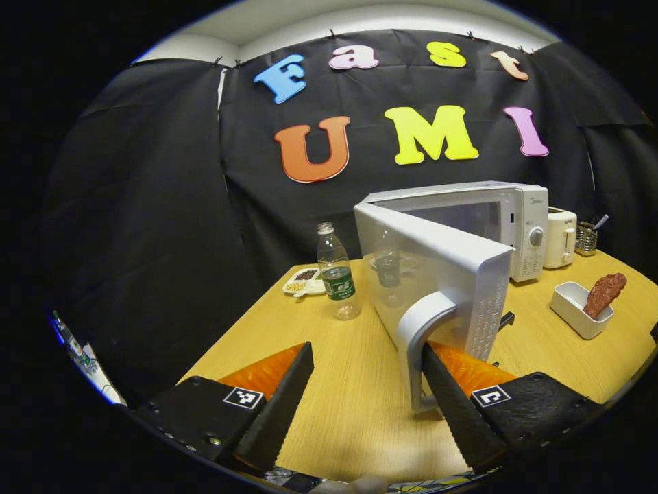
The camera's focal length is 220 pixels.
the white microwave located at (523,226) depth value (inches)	12
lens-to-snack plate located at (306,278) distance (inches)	27
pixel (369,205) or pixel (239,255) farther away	pixel (239,255)
